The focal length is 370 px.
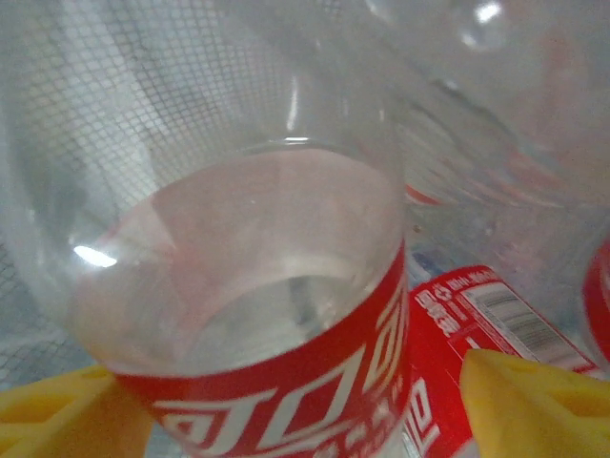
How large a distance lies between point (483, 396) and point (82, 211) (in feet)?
0.493

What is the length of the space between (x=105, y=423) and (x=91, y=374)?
0.012 m

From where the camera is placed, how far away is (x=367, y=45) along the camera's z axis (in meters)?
0.178

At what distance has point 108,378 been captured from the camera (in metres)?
0.077

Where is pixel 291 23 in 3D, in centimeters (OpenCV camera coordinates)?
(-0.7, -10.2, 18.3)

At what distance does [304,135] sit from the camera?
0.187 m

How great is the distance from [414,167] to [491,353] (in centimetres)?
10.9

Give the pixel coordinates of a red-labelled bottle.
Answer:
[257,286]

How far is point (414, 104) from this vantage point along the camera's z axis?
0.176 meters

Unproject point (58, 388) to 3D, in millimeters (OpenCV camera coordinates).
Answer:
(-49, 31, 73)

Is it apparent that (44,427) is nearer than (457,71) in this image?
Yes

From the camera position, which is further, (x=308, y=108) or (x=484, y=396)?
(x=308, y=108)

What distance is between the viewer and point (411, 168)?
0.585ft

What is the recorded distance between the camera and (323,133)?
0.186 metres

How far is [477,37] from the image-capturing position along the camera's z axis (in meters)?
0.162

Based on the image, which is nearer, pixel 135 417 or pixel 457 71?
pixel 135 417

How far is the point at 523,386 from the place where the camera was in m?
0.070

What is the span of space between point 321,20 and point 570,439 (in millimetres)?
190
